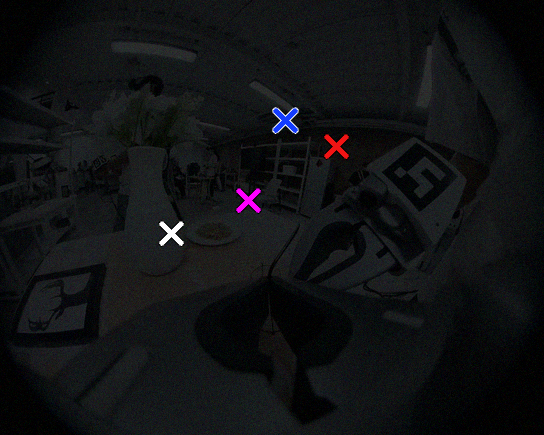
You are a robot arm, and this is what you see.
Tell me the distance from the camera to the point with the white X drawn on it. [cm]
18
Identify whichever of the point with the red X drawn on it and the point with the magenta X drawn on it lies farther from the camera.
point with the magenta X drawn on it
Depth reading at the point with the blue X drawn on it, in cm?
329
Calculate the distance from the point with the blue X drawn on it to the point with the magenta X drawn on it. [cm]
273
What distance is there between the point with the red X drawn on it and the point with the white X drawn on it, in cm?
394
